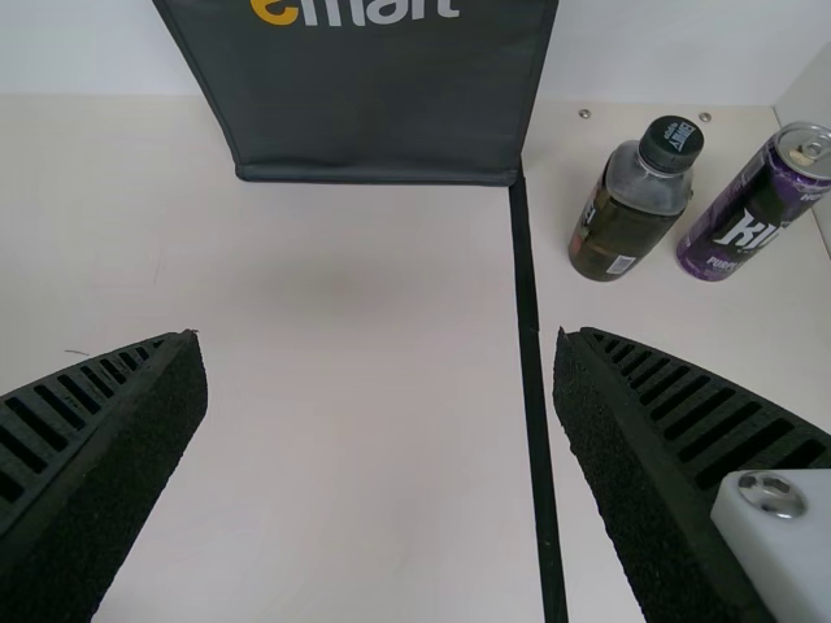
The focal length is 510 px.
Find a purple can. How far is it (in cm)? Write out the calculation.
Pixel: (757, 208)
Opposite edges: (735, 177), (785, 228)
Size in pixels = sqrt((785 - 735)^2 + (228 - 177)^2) = 71 px
True size: about 5.6 cm
Distance from the camera = focal length * true size / size in pixels = 510 * 5.6 / 71 = 40.2 cm
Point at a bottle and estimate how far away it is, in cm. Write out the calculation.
Pixel: (630, 203)
Opposite edges: (599, 179), (676, 218)
Size in pixels = sqrt((676 - 599)^2 + (218 - 179)^2) = 86 px
True size: about 6.6 cm
Distance from the camera = focal length * true size / size in pixels = 510 * 6.6 / 86 = 39.1 cm
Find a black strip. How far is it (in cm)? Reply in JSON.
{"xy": [531, 336], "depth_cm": 47.0}
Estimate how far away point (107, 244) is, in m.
0.508
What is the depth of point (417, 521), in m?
0.403
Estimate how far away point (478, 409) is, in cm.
44.1
